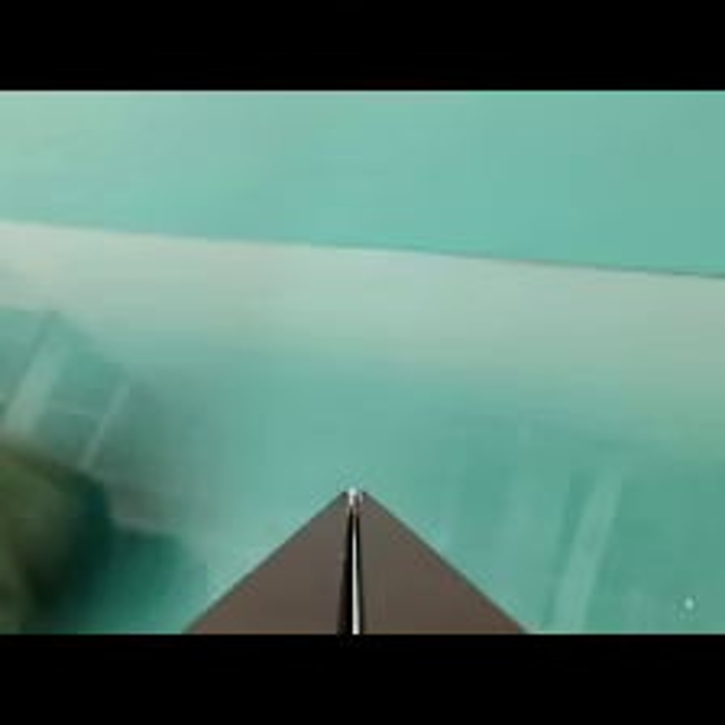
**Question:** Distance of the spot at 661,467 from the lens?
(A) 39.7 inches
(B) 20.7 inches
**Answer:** (B) 20.7 inches

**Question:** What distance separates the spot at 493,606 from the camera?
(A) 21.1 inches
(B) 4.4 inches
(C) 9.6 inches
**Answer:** (B) 4.4 inches

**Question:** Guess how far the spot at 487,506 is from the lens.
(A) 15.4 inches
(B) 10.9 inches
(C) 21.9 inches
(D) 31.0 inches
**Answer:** (C) 21.9 inches

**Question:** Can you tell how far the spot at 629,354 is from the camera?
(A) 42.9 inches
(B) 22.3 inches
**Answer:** (B) 22.3 inches

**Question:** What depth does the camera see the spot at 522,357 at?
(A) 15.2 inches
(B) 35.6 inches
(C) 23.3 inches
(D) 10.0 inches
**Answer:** (C) 23.3 inches

